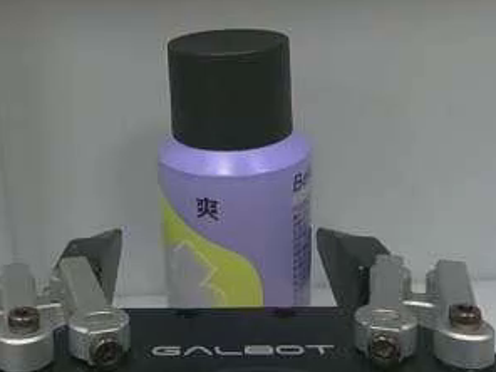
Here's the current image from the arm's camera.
**Question:** What does the black cap measure across? No need to be exact.
**Answer:** 32 millimeters.

**Question:** How far away does the purple bottle sit from the point where this was shot? No need to be exact.
**Answer:** 173 millimeters.

